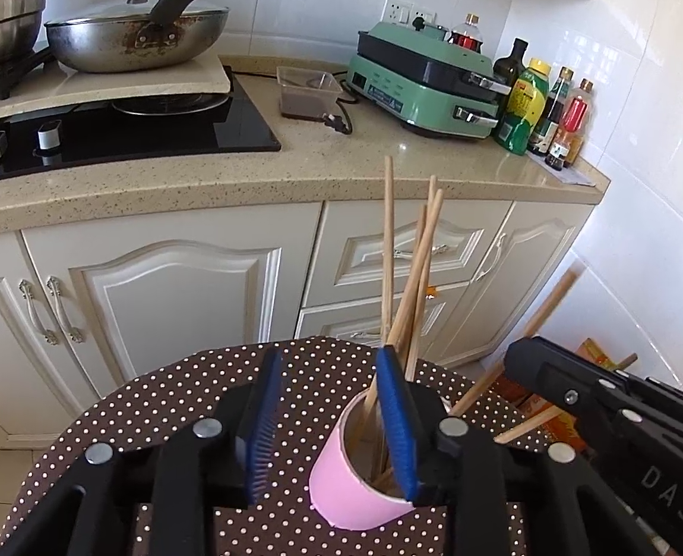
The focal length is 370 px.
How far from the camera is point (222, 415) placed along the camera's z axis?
8.5 centimetres

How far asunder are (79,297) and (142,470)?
450mm

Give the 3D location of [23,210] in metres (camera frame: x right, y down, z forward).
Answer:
(-0.342, -0.070, 0.277)

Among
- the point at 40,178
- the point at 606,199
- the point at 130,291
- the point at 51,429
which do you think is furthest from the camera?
the point at 606,199

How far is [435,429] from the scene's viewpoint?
0.269ft

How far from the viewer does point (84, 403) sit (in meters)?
0.557

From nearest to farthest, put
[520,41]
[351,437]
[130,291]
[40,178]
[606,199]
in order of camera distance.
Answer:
[351,437], [40,178], [130,291], [520,41], [606,199]

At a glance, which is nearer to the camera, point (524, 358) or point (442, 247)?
point (524, 358)

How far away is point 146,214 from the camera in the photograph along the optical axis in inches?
14.23

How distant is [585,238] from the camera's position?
0.838m

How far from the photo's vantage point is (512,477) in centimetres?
7.0

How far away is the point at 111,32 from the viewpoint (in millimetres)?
310

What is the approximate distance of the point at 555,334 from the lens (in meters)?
0.958

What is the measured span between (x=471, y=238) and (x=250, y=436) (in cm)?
64.3

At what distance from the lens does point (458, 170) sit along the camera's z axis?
21.63 inches

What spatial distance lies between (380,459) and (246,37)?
0.881 metres

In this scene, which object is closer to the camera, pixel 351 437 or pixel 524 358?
pixel 524 358

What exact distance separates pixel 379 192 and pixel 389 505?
385mm

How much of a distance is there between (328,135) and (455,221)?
9.95 inches

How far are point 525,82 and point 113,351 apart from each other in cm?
96.2

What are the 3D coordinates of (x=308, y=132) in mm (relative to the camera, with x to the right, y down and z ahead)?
(-49, -222, 525)

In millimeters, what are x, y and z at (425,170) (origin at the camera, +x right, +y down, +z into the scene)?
(125, -158, 515)

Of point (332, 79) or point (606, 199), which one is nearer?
point (332, 79)
